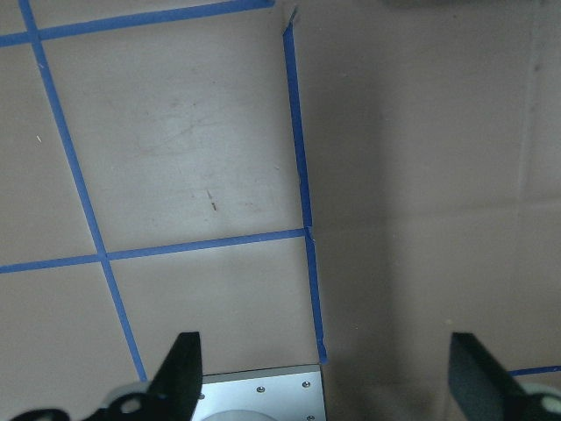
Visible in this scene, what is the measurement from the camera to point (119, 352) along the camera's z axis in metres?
0.519

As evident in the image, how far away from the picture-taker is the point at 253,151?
0.429 m

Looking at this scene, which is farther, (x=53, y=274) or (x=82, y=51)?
(x=53, y=274)

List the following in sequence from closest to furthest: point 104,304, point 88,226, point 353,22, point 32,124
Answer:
point 353,22 < point 32,124 < point 88,226 < point 104,304

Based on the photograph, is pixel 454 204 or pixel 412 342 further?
pixel 412 342

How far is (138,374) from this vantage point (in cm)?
53.2

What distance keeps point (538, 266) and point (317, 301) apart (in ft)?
0.877

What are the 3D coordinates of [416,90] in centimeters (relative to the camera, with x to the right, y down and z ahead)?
(13.5, -12.3, 41.1)

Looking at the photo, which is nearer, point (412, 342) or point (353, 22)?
point (353, 22)

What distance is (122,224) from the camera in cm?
45.6

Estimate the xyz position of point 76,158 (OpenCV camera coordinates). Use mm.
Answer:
(-217, -57, 428)

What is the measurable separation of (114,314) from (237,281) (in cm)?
15.9

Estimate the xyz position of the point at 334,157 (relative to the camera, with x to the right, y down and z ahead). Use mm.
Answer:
(55, -58, 434)

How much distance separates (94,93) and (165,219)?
147 mm

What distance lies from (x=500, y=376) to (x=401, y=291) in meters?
0.392

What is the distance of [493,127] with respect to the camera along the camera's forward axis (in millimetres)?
425

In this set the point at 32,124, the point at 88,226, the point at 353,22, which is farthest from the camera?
the point at 88,226

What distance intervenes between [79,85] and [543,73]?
0.463 m

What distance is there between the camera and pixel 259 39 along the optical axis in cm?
39.0

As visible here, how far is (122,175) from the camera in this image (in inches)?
17.15

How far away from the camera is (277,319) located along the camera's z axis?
505 mm

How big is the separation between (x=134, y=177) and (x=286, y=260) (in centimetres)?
19.2

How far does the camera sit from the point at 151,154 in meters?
0.428
